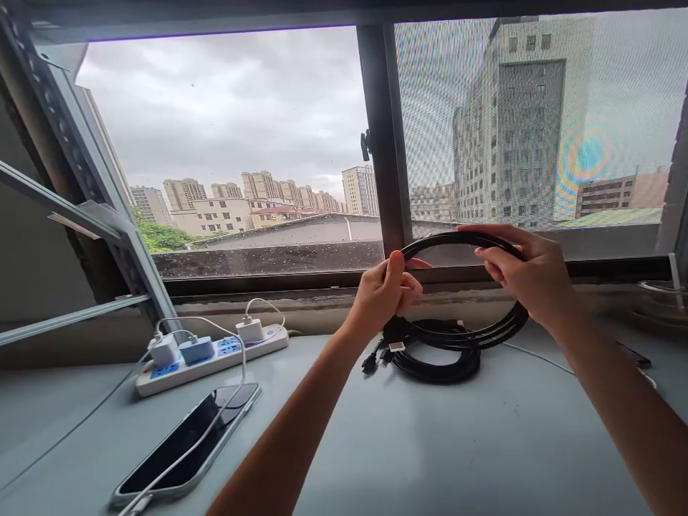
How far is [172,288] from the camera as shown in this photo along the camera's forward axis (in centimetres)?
121.5

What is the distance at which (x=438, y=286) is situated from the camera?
55.7cm

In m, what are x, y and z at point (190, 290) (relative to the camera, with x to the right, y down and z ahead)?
(-0.643, 0.186, 1.193)

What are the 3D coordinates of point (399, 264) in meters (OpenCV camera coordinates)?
(0.055, 0.009, 0.223)

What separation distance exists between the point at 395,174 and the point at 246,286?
878 mm

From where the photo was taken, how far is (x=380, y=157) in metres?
0.479

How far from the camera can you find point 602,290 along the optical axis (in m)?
0.393

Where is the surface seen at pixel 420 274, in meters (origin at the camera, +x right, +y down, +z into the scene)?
(0.203, 0.059, 0.582)

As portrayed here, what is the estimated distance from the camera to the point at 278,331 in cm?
56.2

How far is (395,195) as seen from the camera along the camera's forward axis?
49.4 centimetres

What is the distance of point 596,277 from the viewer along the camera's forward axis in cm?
42.1

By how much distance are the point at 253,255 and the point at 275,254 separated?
0.059 meters

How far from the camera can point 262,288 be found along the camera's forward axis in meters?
1.083

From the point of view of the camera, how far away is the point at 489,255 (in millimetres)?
162
